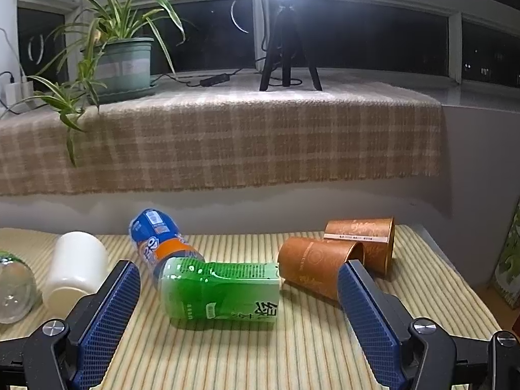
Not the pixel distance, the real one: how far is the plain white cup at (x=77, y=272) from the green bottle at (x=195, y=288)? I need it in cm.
distance from the plain white cup at (x=77, y=272) to the green bottle at (x=195, y=288) is roughly 12.5 cm

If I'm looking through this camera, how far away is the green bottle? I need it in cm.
The green bottle appears at a camera distance of 28.1 cm.

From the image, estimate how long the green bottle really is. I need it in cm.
The overall length of the green bottle works out to 11.3 cm.

